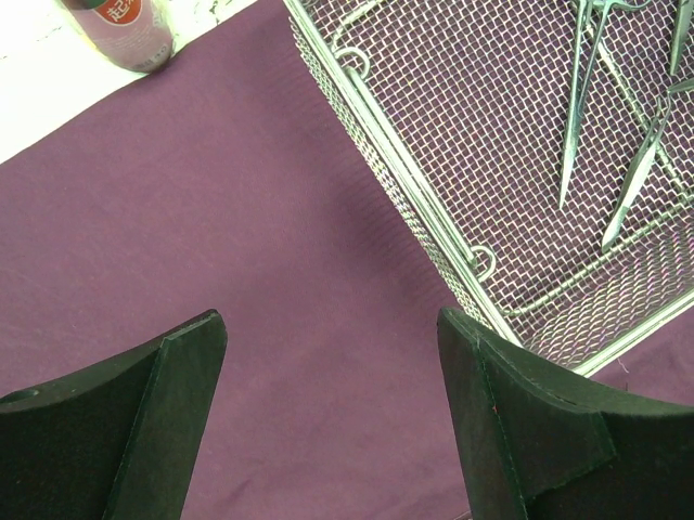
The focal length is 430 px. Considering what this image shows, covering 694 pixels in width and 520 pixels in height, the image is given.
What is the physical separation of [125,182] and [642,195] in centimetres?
32.1

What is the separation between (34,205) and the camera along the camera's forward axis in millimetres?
243

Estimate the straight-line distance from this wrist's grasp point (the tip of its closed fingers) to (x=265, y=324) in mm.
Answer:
116

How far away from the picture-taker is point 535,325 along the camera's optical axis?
265 millimetres

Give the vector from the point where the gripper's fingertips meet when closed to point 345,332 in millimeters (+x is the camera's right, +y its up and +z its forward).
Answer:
(4, -22, 110)

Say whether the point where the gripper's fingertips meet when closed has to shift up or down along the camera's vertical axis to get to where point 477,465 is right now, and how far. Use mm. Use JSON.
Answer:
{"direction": "down", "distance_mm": 32}

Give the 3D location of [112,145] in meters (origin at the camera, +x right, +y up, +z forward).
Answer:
(-0.139, 0.070, 0.245)

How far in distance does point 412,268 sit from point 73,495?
21.3cm

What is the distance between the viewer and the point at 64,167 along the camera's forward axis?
9.58 inches

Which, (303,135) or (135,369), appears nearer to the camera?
(135,369)

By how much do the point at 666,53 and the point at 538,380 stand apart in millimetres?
292

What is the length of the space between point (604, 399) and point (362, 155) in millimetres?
197

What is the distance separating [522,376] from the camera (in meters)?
0.085

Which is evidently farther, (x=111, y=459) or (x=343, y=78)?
(x=343, y=78)

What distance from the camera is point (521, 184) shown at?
266 millimetres

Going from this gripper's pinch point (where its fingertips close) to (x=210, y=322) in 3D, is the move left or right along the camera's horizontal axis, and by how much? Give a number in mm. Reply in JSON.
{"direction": "left", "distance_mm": 37}

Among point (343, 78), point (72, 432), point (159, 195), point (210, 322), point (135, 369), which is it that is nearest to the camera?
point (72, 432)

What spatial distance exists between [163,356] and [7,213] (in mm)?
216

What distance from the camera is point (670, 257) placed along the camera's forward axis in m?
0.244

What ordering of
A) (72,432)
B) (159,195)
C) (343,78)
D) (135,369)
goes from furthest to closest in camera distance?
(159,195) → (343,78) → (135,369) → (72,432)

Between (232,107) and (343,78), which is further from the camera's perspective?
(232,107)

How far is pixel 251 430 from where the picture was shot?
0.843 ft

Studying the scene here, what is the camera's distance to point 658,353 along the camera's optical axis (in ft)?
0.898

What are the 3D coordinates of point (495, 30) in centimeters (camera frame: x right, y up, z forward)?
(8.8, 14.4, 25.9)

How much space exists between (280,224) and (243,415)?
117 millimetres

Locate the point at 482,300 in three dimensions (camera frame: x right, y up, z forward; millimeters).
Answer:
(61, -16, 198)

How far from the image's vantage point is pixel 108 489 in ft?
0.252
